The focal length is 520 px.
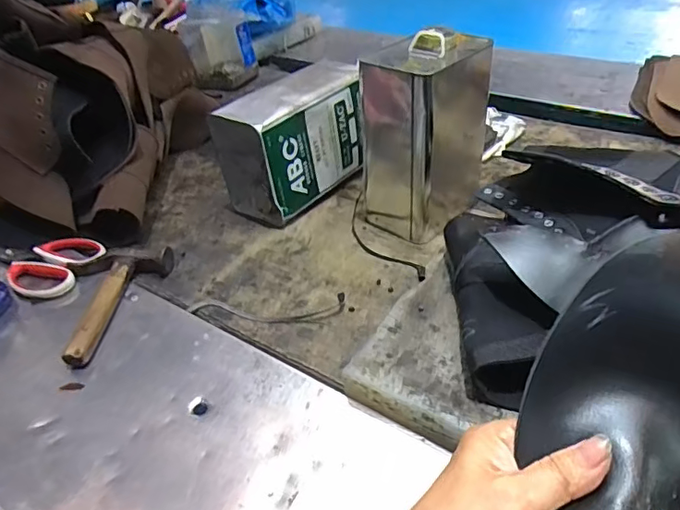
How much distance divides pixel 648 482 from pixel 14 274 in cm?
71.6

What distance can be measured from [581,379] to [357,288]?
0.406 m

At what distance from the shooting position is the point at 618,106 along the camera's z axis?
0.948m

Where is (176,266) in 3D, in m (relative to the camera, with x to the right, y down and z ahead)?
(-0.213, 0.015, 0.693)

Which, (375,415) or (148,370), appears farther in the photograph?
(148,370)

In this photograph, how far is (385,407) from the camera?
471mm

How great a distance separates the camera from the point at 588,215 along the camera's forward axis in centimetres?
50.6

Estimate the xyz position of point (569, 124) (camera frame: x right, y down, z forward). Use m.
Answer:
(0.425, -0.242, 0.945)

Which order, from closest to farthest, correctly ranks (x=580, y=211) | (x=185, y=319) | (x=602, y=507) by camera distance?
(x=602, y=507) < (x=580, y=211) < (x=185, y=319)

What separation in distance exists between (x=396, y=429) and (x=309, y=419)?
0.267ft

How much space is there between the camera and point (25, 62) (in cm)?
68.6

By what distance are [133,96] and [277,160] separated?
10.45 inches

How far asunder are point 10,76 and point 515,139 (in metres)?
0.747

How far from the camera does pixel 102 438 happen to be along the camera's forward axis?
494 millimetres

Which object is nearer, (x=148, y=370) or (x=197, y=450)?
(x=197, y=450)

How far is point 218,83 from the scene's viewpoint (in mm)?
1132

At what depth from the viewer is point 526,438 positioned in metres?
0.237

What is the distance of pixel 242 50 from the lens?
1165 millimetres

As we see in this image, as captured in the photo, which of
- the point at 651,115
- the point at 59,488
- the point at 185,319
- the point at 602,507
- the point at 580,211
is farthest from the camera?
the point at 651,115

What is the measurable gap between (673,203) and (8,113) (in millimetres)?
745

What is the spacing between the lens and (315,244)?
27.97 inches

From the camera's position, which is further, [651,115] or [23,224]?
[651,115]

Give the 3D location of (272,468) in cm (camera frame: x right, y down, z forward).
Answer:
(-5.8, 18.5, 45.2)
